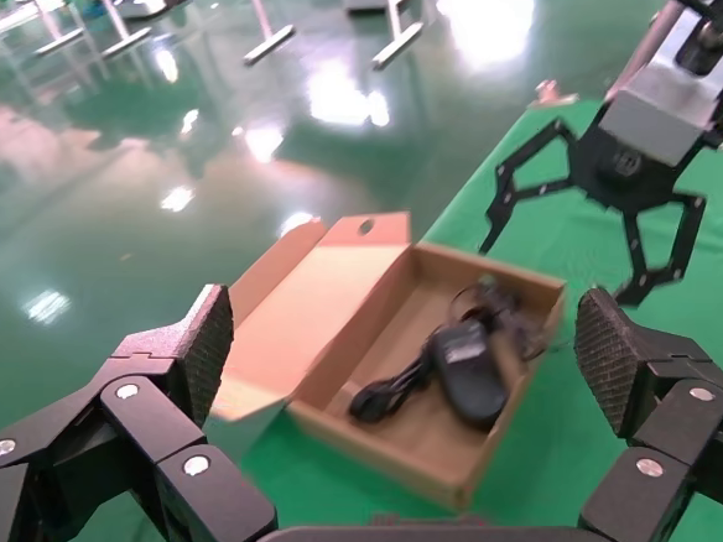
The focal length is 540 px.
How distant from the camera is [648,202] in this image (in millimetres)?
388

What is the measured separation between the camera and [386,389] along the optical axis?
52.4cm

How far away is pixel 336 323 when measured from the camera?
0.61m

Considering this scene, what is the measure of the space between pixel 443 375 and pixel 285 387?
161 mm

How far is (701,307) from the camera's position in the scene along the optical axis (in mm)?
550

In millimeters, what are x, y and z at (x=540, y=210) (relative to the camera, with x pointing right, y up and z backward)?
(237, 79, -709)

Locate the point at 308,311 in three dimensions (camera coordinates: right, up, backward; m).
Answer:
(-0.062, -0.048, -0.645)

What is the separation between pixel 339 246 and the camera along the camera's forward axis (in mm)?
721

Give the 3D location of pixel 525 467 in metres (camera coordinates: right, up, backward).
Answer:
(0.145, -0.174, -0.470)

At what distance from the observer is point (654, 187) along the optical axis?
1.244ft

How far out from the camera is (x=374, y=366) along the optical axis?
0.58 meters

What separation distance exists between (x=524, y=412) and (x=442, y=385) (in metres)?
0.08

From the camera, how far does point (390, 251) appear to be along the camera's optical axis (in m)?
0.65

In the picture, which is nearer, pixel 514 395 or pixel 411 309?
pixel 514 395

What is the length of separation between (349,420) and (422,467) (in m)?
0.12

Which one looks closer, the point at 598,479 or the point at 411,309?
the point at 598,479

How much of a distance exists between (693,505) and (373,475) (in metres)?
0.27

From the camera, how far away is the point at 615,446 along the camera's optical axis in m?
0.46

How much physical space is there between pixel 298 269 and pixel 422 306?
0.18 m

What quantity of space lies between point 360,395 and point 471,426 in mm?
109

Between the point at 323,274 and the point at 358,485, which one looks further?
the point at 323,274
